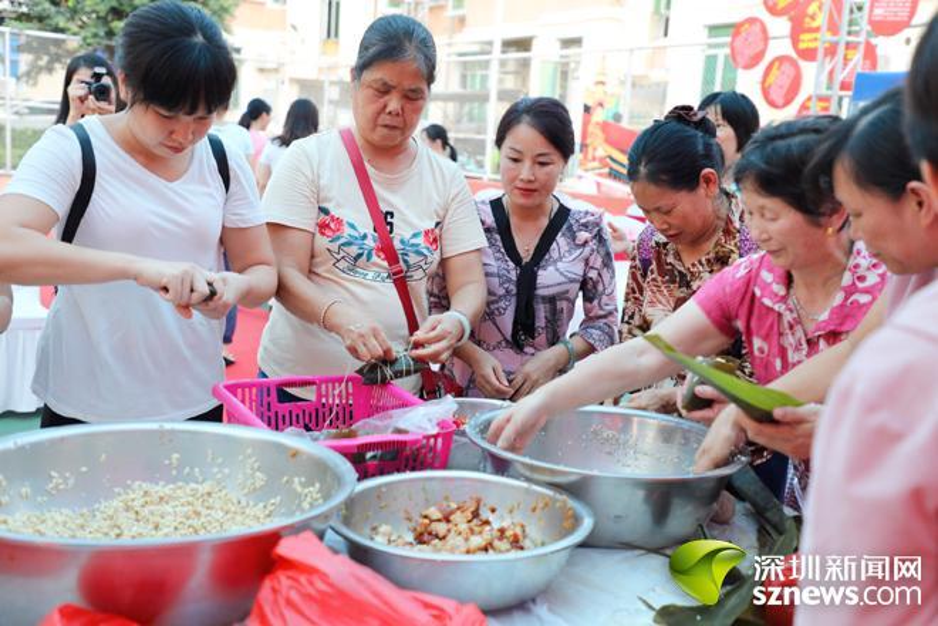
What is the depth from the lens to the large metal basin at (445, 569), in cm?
129.3
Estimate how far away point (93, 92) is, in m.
3.599
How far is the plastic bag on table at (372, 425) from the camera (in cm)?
157.6
